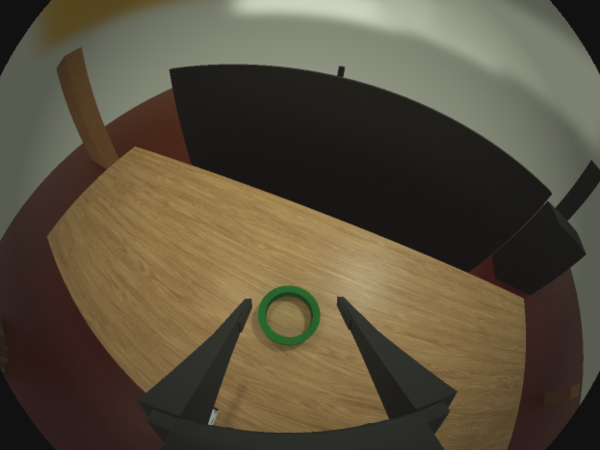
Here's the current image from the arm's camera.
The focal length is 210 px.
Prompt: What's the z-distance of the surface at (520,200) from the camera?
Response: 40.5 cm

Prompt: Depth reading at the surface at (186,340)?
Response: 27.9 cm

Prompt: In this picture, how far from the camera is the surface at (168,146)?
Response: 185.7 cm

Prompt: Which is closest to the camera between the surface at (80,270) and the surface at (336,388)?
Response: The surface at (336,388)

